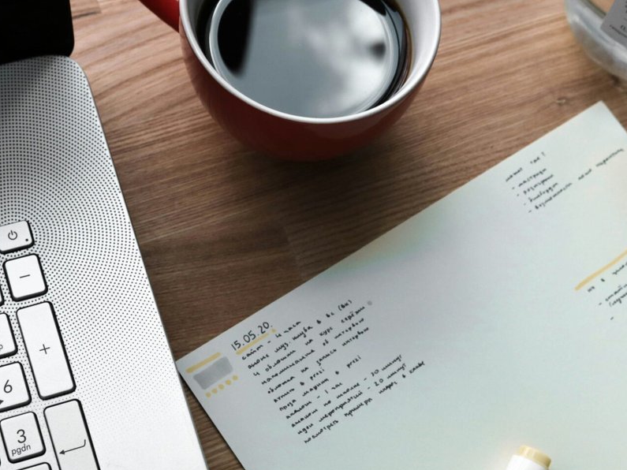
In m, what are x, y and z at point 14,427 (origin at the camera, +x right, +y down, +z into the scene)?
(-0.13, 0.09, 0.42)

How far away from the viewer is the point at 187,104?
55cm

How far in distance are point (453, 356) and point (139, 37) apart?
0.26 metres

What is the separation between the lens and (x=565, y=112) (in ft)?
1.85

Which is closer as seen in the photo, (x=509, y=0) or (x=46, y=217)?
(x=46, y=217)

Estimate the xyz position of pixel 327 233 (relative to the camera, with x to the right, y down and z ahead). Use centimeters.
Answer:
(1, 0, 53)

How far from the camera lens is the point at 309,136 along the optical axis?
466 mm

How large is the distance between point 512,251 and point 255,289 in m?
0.15

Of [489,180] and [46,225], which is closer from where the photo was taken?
[46,225]

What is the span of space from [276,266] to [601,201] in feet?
0.65

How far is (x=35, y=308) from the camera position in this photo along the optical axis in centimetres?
44

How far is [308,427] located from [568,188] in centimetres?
21

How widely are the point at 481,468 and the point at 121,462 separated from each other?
0.18 metres

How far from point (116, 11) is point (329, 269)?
0.66ft

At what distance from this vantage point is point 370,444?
1.59 ft

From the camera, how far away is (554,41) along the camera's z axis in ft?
1.90

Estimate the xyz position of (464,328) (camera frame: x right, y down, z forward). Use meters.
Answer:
(0.08, 0.05, 0.51)

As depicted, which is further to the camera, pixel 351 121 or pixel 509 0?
pixel 509 0

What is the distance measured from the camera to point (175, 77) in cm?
55

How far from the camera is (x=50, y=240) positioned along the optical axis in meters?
0.46

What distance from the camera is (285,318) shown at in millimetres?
506
